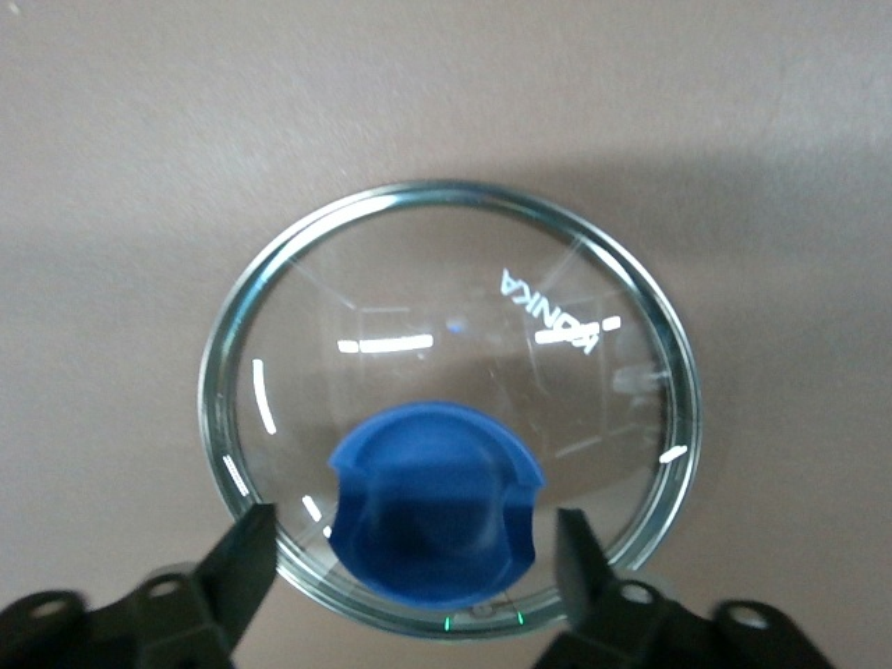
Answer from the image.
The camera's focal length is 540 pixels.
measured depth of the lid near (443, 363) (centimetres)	19
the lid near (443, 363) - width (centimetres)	18
